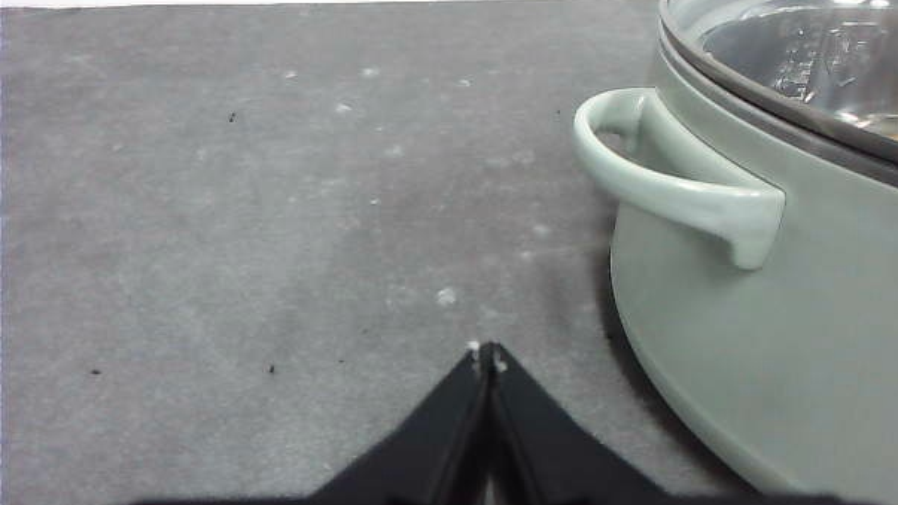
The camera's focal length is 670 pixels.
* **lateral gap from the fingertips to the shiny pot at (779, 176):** Right: 7.3 centimeters
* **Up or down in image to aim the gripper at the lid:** Up
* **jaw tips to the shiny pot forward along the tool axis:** 4.9 centimeters
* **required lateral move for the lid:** Right
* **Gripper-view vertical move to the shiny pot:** Up
